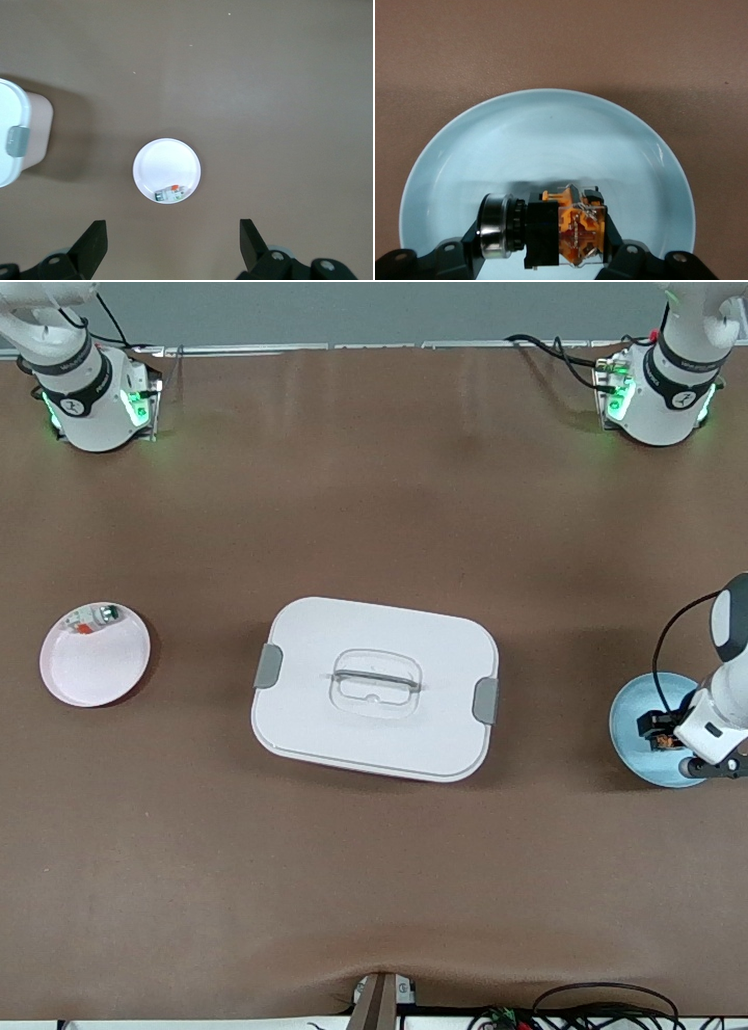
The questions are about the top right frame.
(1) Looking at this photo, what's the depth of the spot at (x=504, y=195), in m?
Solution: Roughly 0.134 metres
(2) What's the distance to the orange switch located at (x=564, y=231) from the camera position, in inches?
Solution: Roughly 4.8 inches
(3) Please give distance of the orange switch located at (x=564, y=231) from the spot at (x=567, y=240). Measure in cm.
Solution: Roughly 0.5 centimetres
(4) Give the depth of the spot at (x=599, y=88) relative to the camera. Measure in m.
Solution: Roughly 0.157 metres
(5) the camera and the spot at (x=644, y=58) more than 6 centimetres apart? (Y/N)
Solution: Y
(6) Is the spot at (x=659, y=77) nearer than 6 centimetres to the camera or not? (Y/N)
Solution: N
